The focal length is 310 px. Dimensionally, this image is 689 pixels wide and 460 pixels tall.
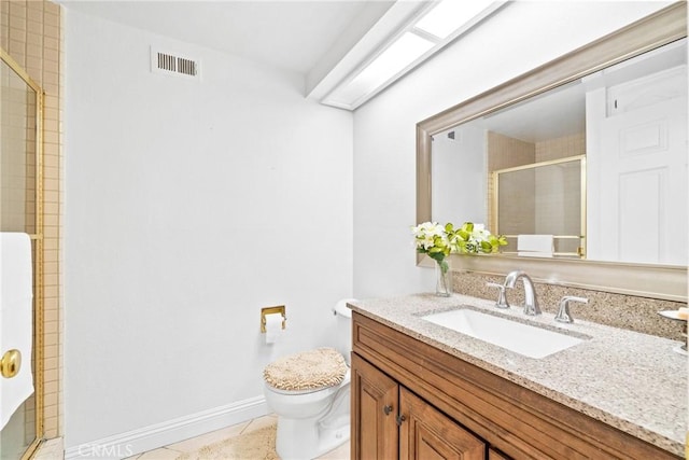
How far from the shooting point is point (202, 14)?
5.18ft

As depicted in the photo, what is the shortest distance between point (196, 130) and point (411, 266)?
4.93ft

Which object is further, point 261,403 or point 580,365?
point 261,403

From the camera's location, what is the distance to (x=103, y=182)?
161 centimetres

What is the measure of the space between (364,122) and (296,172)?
61 centimetres

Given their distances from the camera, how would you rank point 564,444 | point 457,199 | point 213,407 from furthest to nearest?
point 213,407 > point 457,199 > point 564,444

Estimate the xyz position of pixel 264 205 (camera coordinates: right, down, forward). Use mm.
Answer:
(-527, -163, 2018)

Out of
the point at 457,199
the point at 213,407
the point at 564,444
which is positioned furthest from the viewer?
the point at 213,407

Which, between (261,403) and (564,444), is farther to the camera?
(261,403)

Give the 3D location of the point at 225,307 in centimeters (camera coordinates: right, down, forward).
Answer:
(-74, 48, 190)

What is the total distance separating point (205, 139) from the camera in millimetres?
1844

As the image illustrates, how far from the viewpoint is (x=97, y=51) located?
5.25ft

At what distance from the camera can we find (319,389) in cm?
150

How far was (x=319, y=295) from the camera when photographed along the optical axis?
221cm

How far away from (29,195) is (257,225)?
1.07 meters

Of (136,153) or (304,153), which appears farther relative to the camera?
(304,153)

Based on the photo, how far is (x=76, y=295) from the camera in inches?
61.0

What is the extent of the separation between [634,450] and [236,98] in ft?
7.20

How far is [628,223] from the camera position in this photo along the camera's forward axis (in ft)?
3.15

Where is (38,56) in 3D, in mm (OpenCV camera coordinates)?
(-1486, -841, 1488)

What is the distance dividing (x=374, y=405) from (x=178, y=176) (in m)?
1.57

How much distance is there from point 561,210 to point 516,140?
0.36 m

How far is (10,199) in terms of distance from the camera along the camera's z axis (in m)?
1.29
